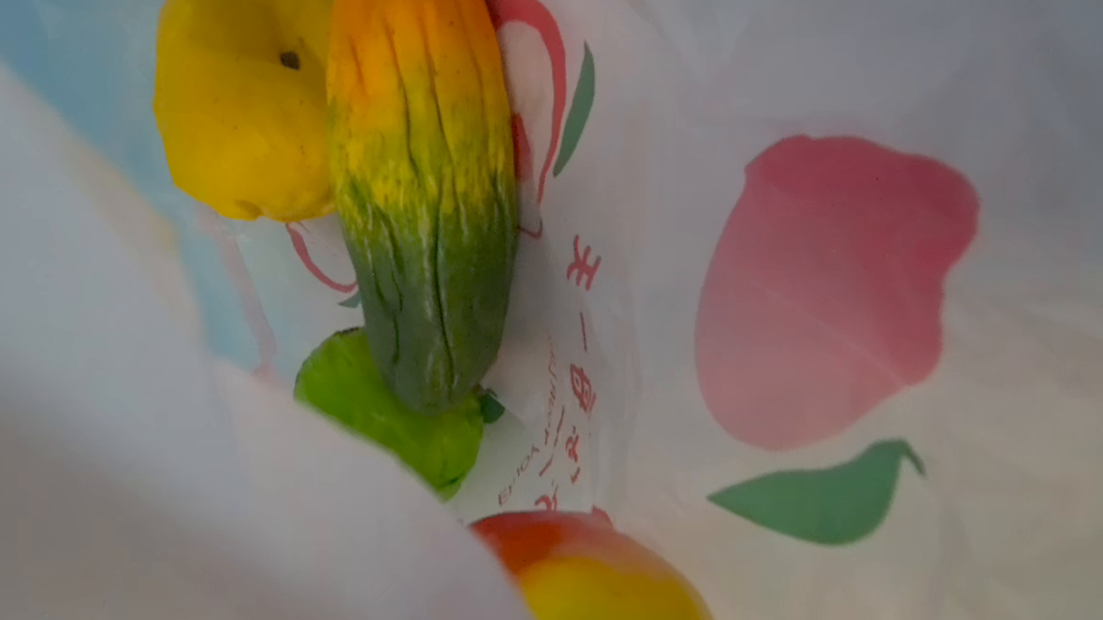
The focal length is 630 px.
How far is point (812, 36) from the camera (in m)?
0.124
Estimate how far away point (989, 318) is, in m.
0.121
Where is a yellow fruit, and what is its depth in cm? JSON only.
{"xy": [249, 11], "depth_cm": 18.2}
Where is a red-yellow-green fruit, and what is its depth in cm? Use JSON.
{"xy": [417, 85], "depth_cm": 16.0}
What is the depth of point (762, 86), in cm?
13.4
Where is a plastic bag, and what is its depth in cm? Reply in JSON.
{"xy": [966, 330], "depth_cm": 12.4}
